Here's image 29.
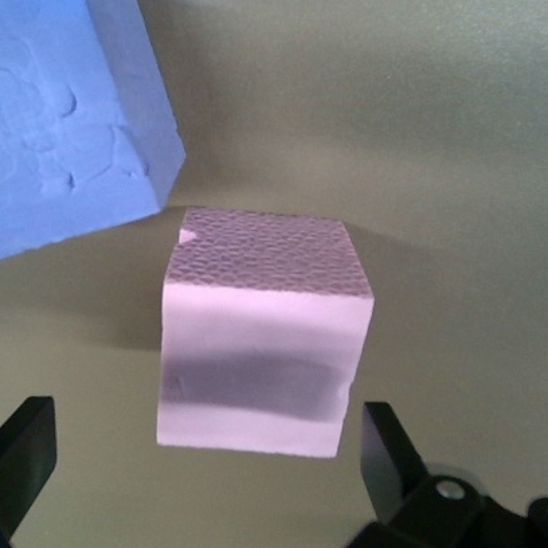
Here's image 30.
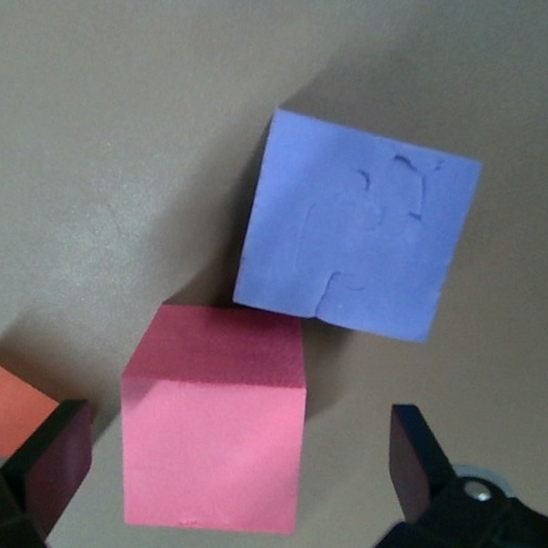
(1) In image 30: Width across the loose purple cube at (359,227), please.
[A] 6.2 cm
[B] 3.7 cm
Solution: [A]
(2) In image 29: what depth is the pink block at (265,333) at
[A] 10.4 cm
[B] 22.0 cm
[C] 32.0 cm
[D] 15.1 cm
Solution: [D]
